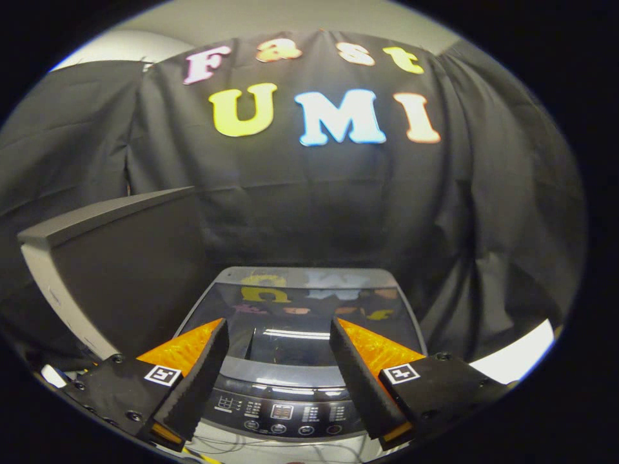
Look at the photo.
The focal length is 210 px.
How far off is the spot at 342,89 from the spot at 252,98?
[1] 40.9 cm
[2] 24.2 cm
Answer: [1]
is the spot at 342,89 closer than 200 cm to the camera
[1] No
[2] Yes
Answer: [2]
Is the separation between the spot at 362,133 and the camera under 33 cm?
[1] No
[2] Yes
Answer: [1]
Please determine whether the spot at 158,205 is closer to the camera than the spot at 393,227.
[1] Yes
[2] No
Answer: [1]
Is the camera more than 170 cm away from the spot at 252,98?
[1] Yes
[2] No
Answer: [2]
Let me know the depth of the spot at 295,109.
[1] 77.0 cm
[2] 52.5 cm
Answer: [1]
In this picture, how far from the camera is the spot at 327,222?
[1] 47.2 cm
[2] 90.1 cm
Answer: [2]
